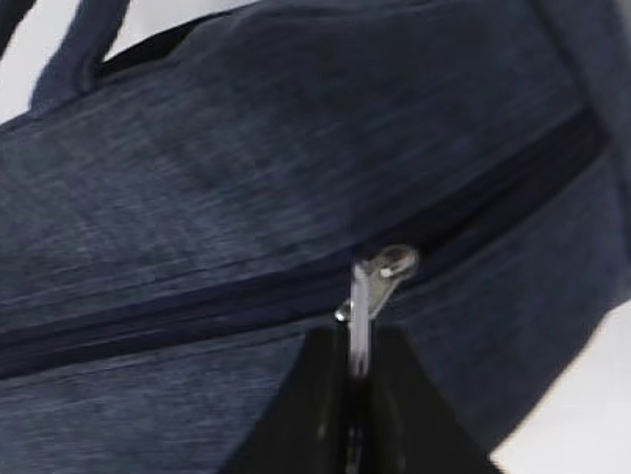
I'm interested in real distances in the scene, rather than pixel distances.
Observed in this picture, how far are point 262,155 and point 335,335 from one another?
2.14 inches

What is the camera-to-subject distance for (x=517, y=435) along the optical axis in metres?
0.35

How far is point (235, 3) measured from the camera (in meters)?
0.40

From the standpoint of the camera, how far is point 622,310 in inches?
11.82

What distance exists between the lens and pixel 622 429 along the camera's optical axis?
313mm

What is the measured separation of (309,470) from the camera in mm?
80

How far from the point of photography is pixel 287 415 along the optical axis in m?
0.09

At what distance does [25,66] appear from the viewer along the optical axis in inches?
20.74

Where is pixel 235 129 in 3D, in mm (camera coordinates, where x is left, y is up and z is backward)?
(16, 22, -155)

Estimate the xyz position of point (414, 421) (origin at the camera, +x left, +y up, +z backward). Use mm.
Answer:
(-11, -21, -88)

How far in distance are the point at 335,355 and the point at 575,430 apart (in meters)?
0.26

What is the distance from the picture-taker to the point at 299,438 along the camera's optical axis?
3.37 inches

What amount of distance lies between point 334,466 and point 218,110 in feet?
0.29

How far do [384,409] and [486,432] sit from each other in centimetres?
9.1

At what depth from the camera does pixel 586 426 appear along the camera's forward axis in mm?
323

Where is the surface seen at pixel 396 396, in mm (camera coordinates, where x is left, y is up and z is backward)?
(-10, -20, -94)
